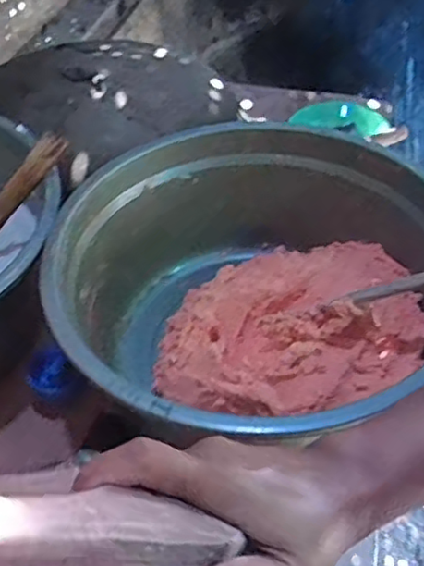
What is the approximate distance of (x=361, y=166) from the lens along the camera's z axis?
73.4cm

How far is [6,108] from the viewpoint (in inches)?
36.79

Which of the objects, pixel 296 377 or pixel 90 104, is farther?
pixel 90 104

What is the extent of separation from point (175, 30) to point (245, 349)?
1.56m

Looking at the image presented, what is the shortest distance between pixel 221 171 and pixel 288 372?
0.976 ft

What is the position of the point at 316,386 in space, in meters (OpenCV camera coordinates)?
(0.099, 0.098, 0.605)

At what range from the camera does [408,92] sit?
1824mm

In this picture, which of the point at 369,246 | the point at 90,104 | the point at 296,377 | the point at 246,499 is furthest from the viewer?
the point at 90,104

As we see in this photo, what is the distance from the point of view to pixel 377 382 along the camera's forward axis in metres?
0.61

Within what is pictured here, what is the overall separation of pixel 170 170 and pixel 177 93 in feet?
0.88

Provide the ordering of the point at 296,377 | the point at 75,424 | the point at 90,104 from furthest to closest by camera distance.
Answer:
1. the point at 90,104
2. the point at 75,424
3. the point at 296,377

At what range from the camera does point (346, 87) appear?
1.93 meters

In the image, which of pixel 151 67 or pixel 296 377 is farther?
pixel 151 67

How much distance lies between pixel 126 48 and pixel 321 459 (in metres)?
0.94

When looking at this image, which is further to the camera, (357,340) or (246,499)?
(357,340)

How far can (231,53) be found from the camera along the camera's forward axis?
2.06 m

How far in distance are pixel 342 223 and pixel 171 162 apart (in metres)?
0.22

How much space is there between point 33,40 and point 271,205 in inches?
39.44

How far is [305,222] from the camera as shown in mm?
814

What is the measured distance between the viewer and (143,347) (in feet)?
2.48

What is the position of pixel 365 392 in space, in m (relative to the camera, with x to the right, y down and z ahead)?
(0.145, 0.104, 0.604)

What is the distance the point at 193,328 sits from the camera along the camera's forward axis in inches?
27.68

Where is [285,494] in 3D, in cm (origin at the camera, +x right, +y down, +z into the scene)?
(3.4, 9.7, 29.1)
